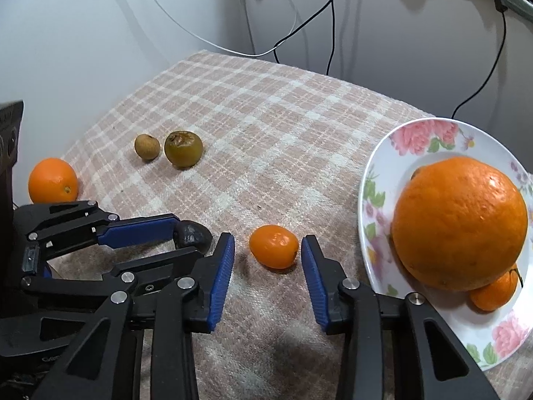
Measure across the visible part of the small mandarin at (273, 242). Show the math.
Actual size: about 2.6 cm
Opposite edges: (268, 269), (278, 225)
Size in pixels = sqrt((278 - 268)^2 + (269 - 225)^2) = 45 px
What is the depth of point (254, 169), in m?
0.179
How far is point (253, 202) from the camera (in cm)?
16.1
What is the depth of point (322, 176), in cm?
16.5
